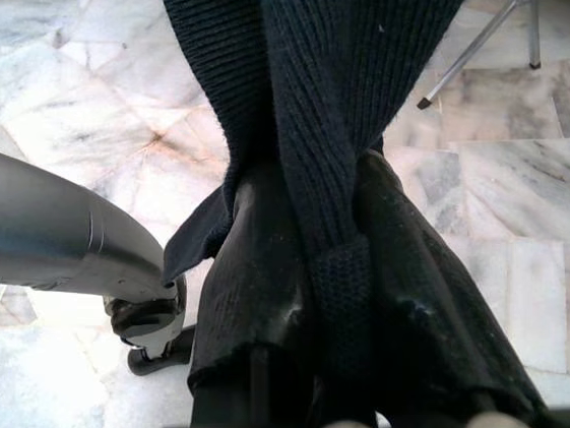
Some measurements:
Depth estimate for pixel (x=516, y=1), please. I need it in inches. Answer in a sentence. Seen from the camera, pixel (x=516, y=1) lies at a depth of 38.3 in.
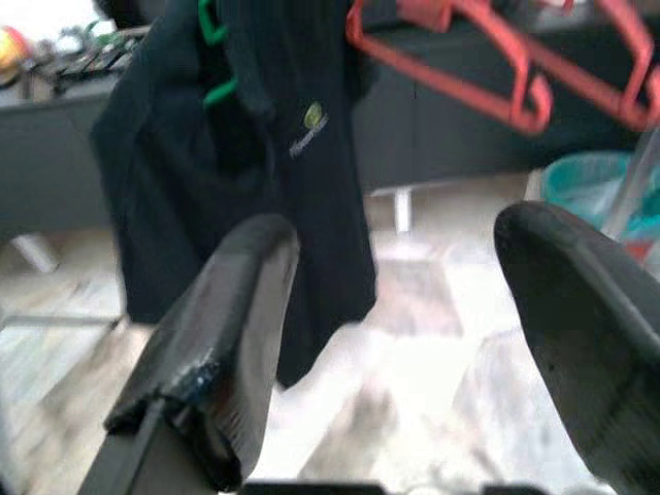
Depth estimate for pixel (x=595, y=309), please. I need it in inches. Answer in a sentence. Seen from the camera, pixel (x=595, y=309) lies at a depth of 2.5 in.
